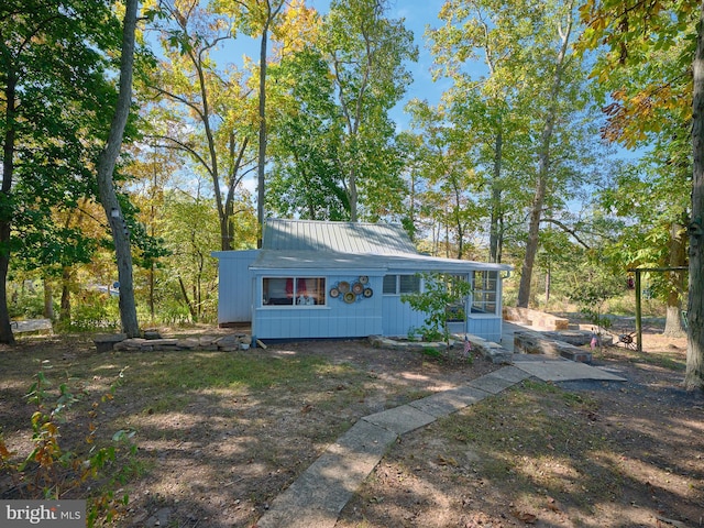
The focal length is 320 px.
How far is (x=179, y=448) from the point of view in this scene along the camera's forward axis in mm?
3566

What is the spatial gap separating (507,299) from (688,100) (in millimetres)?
22083

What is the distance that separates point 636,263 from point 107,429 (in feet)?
50.6

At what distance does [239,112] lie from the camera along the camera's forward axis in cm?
1495

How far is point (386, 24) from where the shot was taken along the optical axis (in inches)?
625

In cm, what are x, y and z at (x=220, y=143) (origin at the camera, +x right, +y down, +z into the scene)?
(-748, -686, 1827)

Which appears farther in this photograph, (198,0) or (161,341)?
(198,0)

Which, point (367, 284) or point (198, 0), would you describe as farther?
point (198, 0)

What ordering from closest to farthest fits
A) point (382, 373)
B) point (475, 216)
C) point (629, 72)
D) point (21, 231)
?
point (382, 373) → point (21, 231) → point (629, 72) → point (475, 216)

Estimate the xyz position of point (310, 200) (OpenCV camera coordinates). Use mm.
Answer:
(-2552, -3913, 19844)

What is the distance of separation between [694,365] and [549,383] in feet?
7.10

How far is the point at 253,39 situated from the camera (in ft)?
48.3

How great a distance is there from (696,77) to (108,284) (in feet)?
67.8

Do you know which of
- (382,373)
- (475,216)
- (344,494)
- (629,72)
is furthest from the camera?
(475,216)

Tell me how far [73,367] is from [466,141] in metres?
19.6

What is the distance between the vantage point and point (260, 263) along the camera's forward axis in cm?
871

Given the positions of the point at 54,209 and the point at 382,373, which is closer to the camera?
the point at 382,373

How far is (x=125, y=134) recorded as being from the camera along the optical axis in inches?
352

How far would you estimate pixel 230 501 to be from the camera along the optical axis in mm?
2754

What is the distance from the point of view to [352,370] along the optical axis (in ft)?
21.1

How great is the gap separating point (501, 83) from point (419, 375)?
15.4 metres

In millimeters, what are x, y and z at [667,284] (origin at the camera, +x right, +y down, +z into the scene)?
(10753, 694, 10945)

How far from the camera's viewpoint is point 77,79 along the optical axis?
26.5 ft
